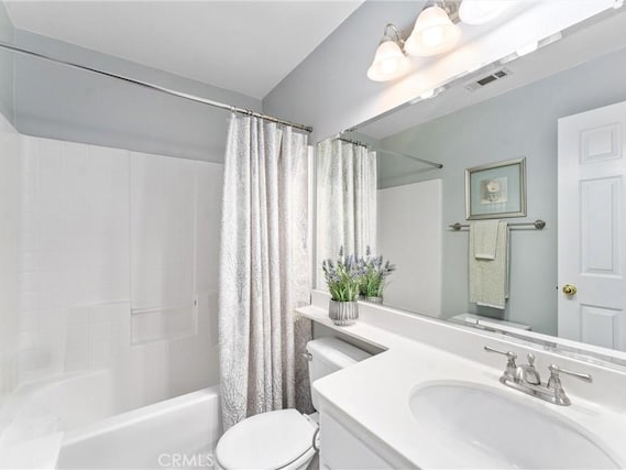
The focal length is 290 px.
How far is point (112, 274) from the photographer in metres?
1.84

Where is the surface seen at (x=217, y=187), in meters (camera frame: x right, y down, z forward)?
(-0.72, -0.36, 2.18)

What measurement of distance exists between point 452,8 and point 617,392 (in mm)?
1227

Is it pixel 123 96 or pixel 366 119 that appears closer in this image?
pixel 366 119

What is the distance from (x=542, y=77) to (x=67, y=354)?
2553mm

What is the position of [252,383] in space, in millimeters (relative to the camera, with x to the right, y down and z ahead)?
(-322, 797, 1543)

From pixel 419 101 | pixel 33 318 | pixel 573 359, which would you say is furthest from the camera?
pixel 33 318

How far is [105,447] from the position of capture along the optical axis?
1208 millimetres

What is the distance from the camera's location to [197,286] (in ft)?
6.88

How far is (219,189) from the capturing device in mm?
2182

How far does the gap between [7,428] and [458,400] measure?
1.88m

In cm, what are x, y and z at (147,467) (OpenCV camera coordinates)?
(-72, 102, 128)

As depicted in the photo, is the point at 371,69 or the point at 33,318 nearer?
the point at 371,69

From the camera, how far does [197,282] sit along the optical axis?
2.10m

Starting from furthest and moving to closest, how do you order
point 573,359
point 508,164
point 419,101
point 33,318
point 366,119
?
point 33,318
point 366,119
point 419,101
point 508,164
point 573,359

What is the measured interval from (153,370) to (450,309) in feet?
6.24

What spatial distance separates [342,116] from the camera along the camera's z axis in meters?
1.53

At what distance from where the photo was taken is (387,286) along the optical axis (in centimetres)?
127

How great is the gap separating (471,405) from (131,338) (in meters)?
1.96

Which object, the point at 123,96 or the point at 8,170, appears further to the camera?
the point at 123,96

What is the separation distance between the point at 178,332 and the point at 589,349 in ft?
7.05

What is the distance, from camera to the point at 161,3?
4.68 ft

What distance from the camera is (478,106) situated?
946 mm
